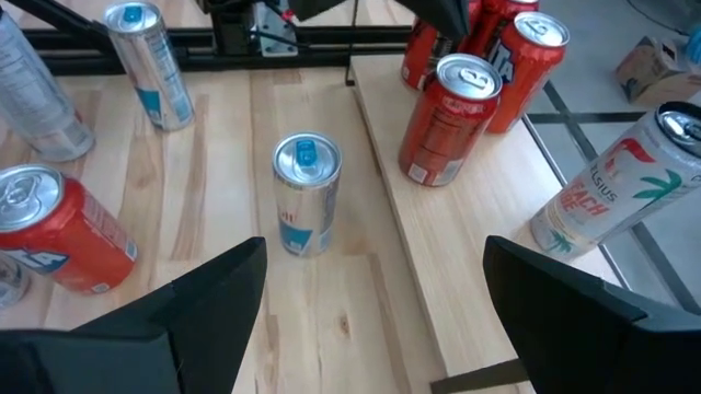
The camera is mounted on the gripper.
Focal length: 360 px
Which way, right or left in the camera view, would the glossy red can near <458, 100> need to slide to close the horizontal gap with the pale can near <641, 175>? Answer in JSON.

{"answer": "right"}

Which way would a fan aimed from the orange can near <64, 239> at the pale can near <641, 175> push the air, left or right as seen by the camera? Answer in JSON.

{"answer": "right"}

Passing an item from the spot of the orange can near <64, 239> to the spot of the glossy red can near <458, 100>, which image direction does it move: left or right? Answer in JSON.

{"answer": "right"}

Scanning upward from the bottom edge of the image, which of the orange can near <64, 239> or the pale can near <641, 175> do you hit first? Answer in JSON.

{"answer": "the orange can"}

